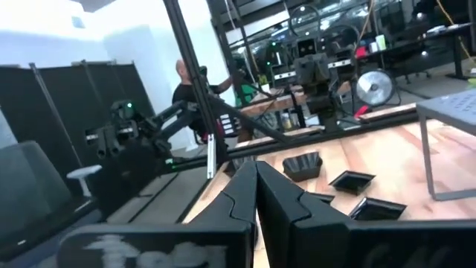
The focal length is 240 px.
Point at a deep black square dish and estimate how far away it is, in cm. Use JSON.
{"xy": [301, 166], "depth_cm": 55.3}
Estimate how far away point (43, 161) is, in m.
1.838
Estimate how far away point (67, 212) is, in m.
1.619
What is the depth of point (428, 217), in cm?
33.4
